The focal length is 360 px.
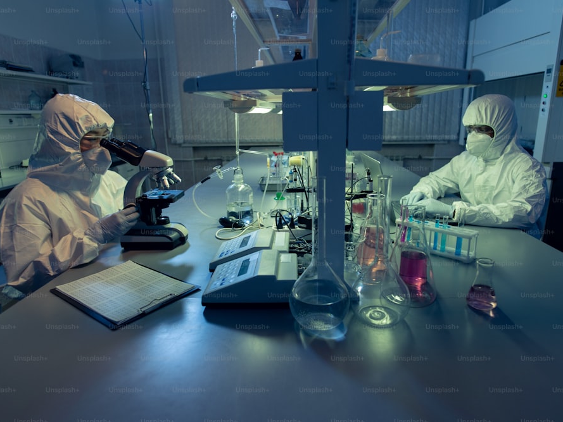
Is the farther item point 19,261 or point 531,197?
point 531,197

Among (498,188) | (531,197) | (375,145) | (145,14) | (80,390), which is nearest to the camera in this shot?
(80,390)

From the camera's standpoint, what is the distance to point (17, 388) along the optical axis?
700 millimetres

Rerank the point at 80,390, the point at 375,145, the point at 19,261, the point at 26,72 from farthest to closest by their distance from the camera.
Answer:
the point at 26,72, the point at 19,261, the point at 375,145, the point at 80,390

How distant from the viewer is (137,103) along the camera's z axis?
4600mm

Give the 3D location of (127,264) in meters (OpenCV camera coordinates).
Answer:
(-0.52, 0.18, 1.24)

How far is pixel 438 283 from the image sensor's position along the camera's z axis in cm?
109

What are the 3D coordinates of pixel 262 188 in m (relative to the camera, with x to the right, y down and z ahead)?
(-0.13, -0.15, 2.44)

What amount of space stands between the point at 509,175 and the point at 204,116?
3.41 m

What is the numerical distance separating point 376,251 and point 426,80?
47 centimetres

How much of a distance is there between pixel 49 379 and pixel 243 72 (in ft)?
2.46

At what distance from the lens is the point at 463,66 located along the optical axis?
4.18 meters

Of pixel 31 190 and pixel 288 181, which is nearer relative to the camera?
pixel 31 190

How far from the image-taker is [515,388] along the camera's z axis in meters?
0.67

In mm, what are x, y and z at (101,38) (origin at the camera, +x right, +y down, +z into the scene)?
(-2202, -2117, 4486)

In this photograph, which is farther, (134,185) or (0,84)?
(0,84)

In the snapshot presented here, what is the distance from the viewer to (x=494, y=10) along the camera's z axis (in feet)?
11.3

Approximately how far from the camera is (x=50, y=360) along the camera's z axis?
2.55ft

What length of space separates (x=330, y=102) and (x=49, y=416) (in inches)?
32.1

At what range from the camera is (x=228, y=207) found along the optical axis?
1.76m

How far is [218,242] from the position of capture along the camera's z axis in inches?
58.0

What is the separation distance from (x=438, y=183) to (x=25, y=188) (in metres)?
2.33

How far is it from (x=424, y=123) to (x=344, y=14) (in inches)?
155
